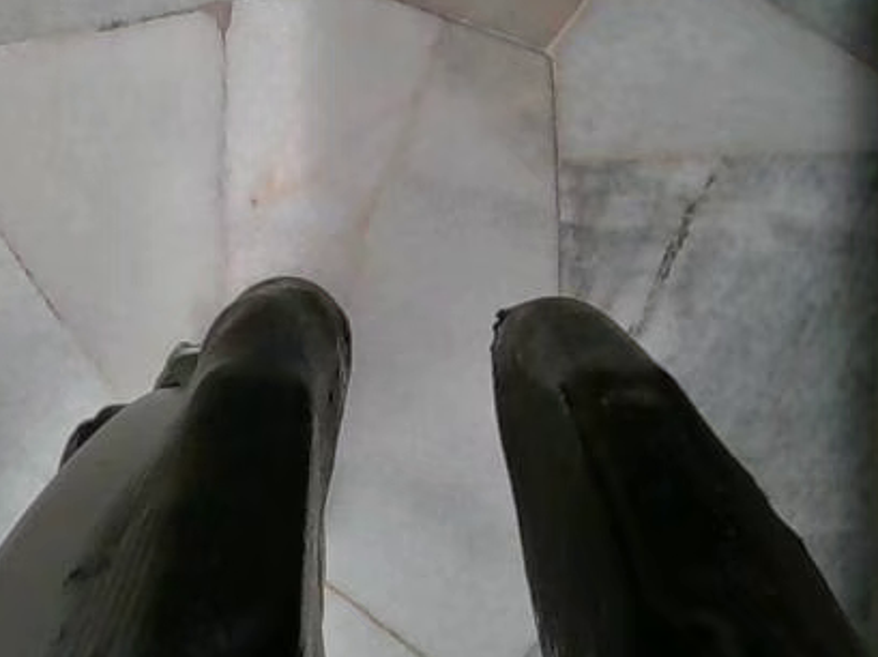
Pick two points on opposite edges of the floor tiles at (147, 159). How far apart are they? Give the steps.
Actual span ≈ 18.6 cm
Edges: (12, 250), (224, 108)
Apparent span = √((224 − 12)² + (250 − 108)²) = 255 px
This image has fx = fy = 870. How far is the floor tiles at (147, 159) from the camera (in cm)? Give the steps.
Distance = focal length × actual span / apparent span = 870 × 18.6 / 255 = 63.5 cm
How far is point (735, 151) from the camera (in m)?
0.653
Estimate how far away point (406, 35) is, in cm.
63.7
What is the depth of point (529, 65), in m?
0.642
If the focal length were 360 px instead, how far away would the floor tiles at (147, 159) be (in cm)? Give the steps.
Distance = focal length × actual span / apparent span = 360 × 18.6 / 255 = 26.3 cm
